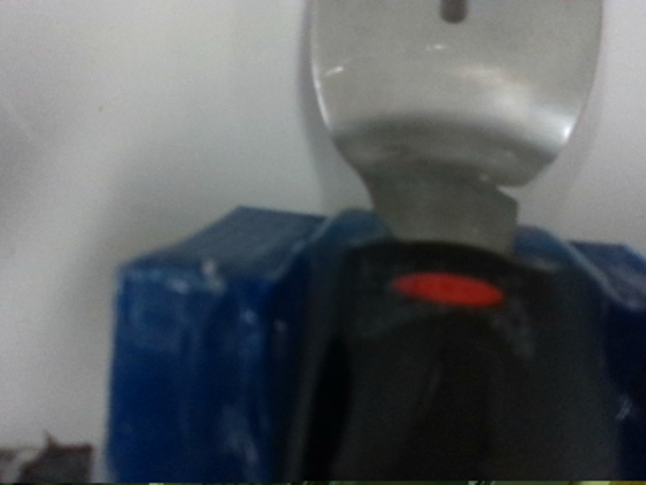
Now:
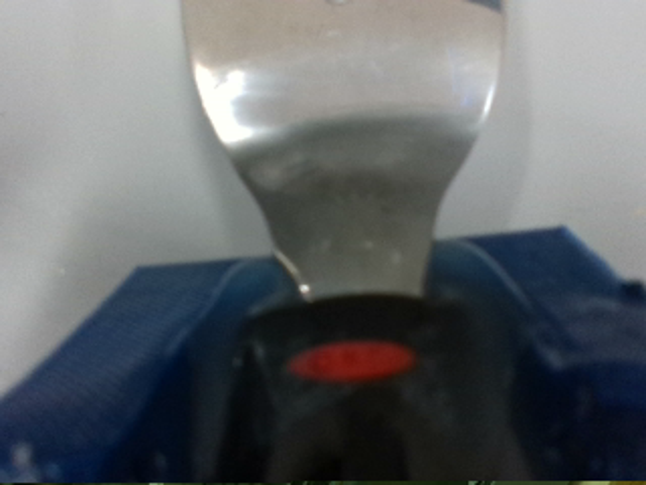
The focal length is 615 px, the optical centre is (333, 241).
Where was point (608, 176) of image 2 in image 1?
out of view
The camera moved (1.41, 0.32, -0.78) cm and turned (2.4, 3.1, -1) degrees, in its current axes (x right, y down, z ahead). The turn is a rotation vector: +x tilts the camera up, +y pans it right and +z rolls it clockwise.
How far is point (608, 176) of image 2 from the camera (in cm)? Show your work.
Same point in image 1: out of view, so can't triangulate
Depth ≈ 10.6 cm
